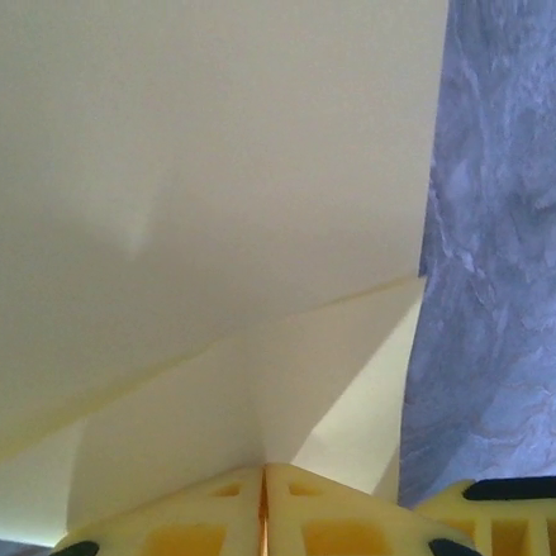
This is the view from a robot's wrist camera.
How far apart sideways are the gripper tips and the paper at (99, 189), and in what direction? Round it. left by 2 centimetres
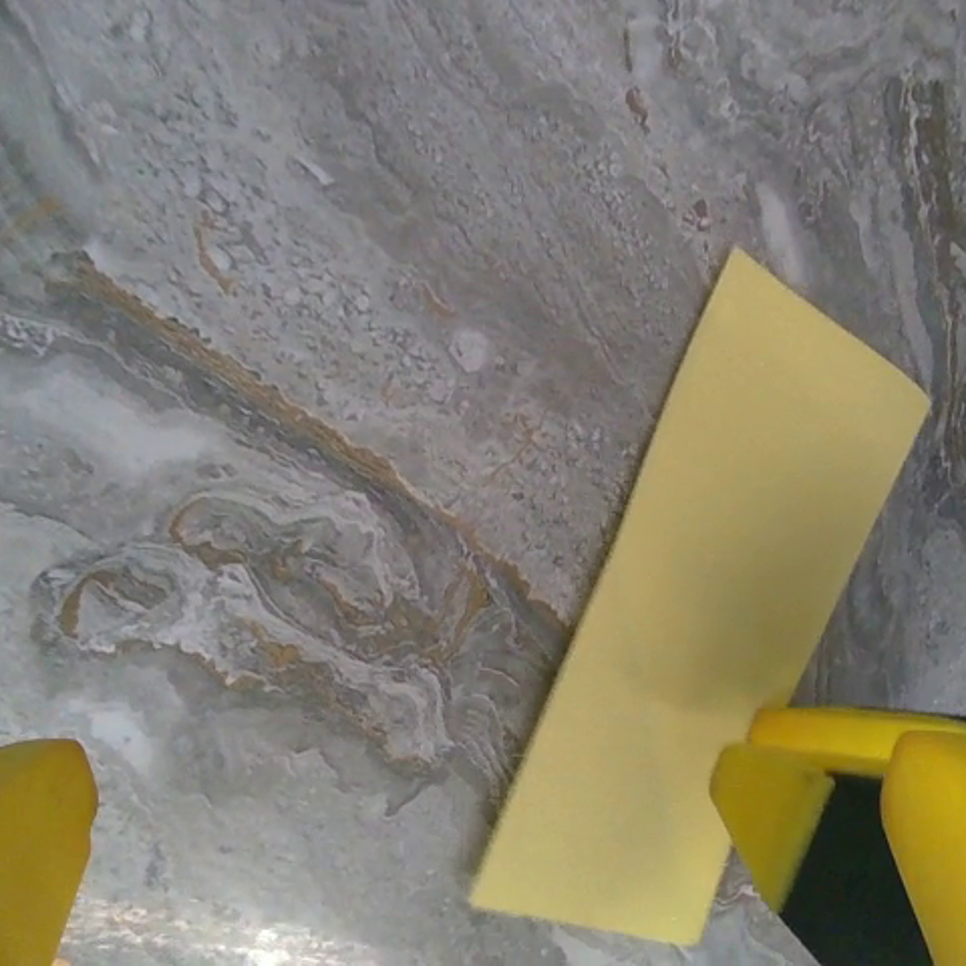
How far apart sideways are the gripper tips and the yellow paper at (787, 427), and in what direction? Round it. right by 10 centimetres
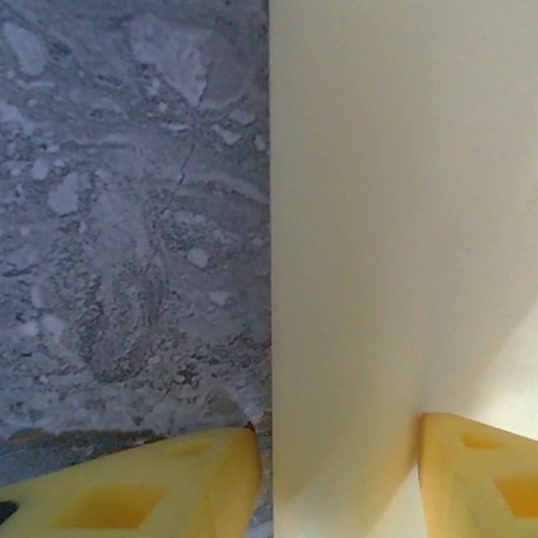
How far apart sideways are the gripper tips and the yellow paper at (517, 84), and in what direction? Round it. right by 3 centimetres
